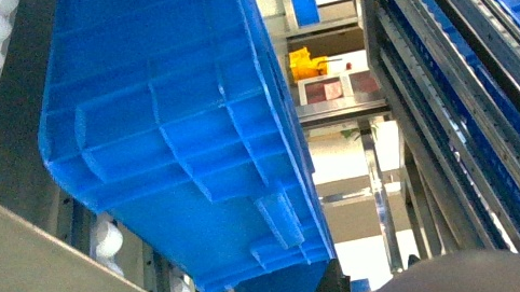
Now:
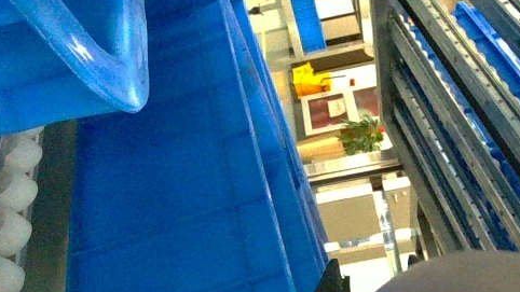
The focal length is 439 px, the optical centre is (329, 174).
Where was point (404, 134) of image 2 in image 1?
[389, 73]
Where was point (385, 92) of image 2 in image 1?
[372, 34]
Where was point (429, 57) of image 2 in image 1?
out of view
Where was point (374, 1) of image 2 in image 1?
out of view
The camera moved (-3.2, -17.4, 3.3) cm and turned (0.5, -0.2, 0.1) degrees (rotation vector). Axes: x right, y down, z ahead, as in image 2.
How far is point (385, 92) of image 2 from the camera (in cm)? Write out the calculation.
Same point in image 1: (372, 34)
Lens distortion: small
With the camera's turn undone = (372, 34) rotated by (-0.5, 0.2, -0.1) degrees = (373, 38)
Shift in y = 38 - 92 = -54 px
Pixels from centre = 38 - 174 = -136 px
Depth = (focal length * move down - pixels from centre * move ahead) / shift = (439 * (-17.4) - (-136) * 3.3) / (-54) = (-7638.6 - (-448.8)) / (-54) = -7189.8 / (-54) = 133.1 cm
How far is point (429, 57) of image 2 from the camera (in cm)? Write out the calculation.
Same point in image 1: out of view, so can't triangulate
Depth by eye ~ 96.5 cm
